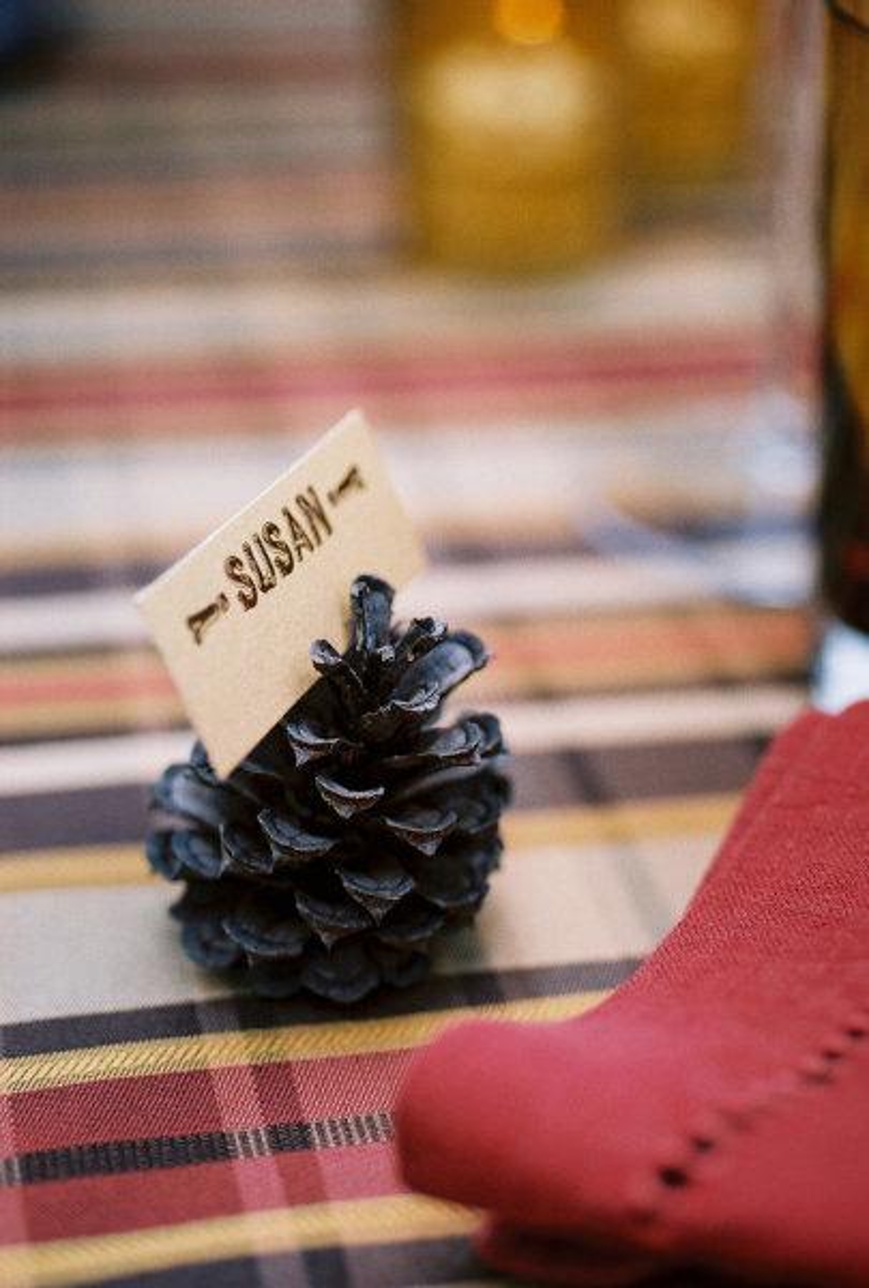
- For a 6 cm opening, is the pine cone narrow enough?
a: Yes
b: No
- a: Yes
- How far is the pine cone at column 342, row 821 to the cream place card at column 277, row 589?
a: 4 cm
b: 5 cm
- a: 4 cm
